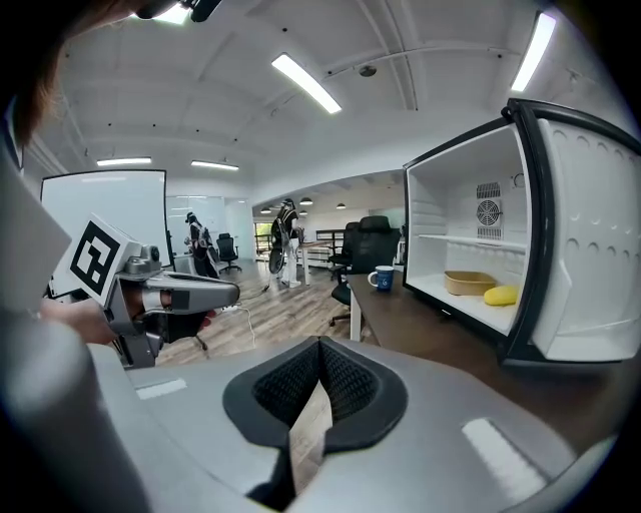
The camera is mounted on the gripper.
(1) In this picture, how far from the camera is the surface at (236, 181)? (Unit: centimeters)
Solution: 432.7 centimeters.
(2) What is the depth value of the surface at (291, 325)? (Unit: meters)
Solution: 1.608 meters.
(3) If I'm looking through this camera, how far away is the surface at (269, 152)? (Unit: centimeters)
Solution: 386.5 centimeters.
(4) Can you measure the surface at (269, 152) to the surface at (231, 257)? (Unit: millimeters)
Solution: 3299 millimeters.
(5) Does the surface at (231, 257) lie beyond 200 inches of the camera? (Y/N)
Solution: N.
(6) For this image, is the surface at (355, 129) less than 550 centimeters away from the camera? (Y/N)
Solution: Y.
